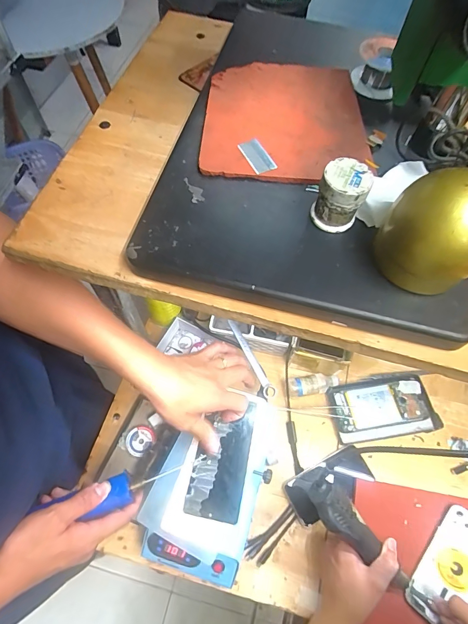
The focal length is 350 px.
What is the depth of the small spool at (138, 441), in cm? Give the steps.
Edge pixels: (127, 452), (152, 428)
Actual size: about 5.8 cm
Apparent size = sqrt((152 - 127)^2 + (452 - 428)^2) = 35 px
Distance = focal length * actual size / apparent size = 350 * 5.8 / 35 = 58.0 cm
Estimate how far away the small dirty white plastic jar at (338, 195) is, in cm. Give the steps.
Edge pixels: (354, 159), (328, 232)
Actual size: about 5.7 cm
Apparent size = sqrt((354 - 328)^2 + (232 - 159)^2) = 77 px
Distance = focal length * actual size / apparent size = 350 * 5.7 / 77 = 25.9 cm
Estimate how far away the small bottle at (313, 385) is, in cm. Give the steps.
Edge pixels: (289, 388), (338, 380)
Actual size: about 9.1 cm
Apparent size = sqrt((338 - 289)^2 + (388 - 380)^2) = 50 px
Distance = focal length * actual size / apparent size = 350 * 9.1 / 50 = 63.7 cm
